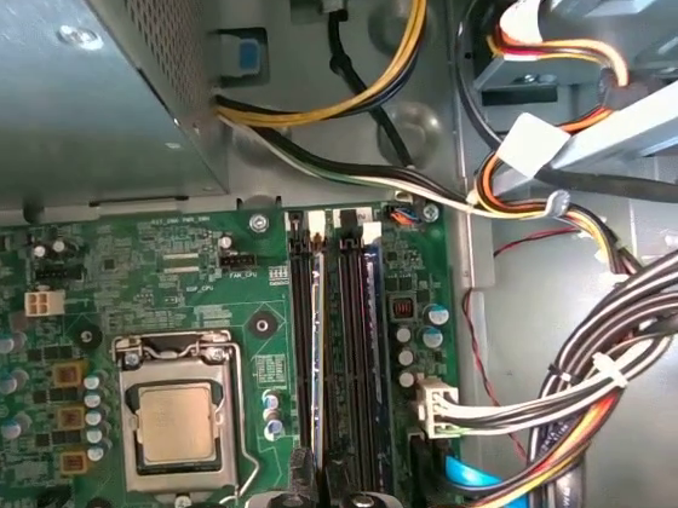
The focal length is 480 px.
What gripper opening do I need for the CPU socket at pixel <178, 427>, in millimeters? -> 47 millimeters
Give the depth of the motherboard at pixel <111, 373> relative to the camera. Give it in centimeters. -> 20.1 centimeters
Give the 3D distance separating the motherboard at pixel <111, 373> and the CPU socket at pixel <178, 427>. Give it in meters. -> 0.036 meters
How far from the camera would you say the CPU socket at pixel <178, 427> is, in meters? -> 0.197 meters
